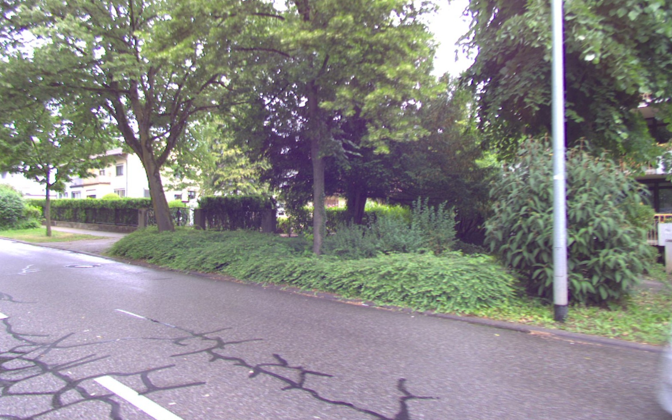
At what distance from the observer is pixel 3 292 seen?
23.6ft

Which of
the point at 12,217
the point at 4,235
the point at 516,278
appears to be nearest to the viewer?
the point at 516,278

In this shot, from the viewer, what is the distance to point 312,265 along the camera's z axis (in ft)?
28.4

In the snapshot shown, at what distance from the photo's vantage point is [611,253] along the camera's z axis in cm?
673

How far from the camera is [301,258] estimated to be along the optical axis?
948cm

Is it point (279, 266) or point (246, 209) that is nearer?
point (279, 266)

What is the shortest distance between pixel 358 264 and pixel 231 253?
3759 millimetres

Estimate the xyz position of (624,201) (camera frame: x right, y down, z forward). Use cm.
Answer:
(460, -14, 715)

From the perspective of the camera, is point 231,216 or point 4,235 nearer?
point 231,216

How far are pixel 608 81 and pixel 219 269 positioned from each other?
9.22m

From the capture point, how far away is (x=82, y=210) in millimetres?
26374

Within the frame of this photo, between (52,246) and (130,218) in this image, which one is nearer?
(52,246)

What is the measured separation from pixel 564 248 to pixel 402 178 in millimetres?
6983

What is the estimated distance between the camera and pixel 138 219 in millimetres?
21896

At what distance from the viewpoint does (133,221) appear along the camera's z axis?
22975mm

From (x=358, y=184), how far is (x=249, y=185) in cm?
1130

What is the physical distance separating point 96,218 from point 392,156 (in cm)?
2037

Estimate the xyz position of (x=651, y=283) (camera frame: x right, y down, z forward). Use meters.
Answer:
(4.62, 1.04, 6.62)

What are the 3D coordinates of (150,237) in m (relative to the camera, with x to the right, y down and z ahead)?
(-5.84, 0.82, 13.13)

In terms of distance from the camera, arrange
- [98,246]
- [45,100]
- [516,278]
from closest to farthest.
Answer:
[516,278], [45,100], [98,246]

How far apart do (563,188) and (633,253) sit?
5.28ft

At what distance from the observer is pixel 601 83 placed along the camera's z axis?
28.2 ft

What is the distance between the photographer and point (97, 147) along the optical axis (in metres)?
18.3
